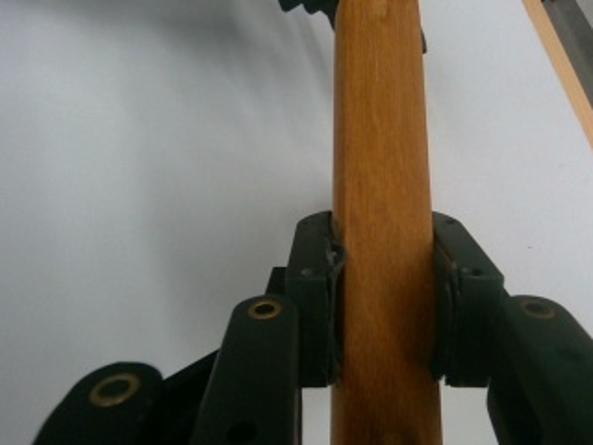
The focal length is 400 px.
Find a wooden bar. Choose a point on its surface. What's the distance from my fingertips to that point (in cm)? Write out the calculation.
Where the fingertips would meet: at (374, 245), depth ≈ 11.2 cm
Wooden bar: at (380, 139), depth ≈ 10.2 cm
Forward = object depth - fingertip depth = 10.2 - 11.2 = -1.0 cm
Right of the fingertips ≈ 0.1 cm
Down from the fingertips ≈ -2.7 cm
Straight-line distance = √(forward² + right² + down²) = √((-1.0)² + 0.1² + (-2.7)²) = 2.9 cm
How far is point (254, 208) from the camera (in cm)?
26.8
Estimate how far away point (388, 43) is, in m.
0.118
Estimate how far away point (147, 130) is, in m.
0.259
